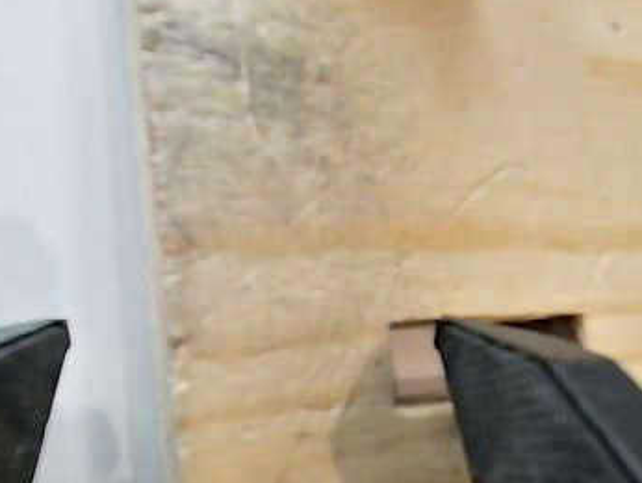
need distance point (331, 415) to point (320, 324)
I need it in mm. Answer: Around 16 millimeters.
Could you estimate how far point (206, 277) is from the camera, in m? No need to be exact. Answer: Looks like 0.09 meters.
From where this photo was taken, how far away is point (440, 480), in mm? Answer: 97 millimeters or so.
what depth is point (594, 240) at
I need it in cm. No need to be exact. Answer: 12 centimeters or so.
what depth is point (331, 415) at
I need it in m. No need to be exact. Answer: Looks like 0.09 meters.
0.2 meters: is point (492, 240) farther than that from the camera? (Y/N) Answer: N
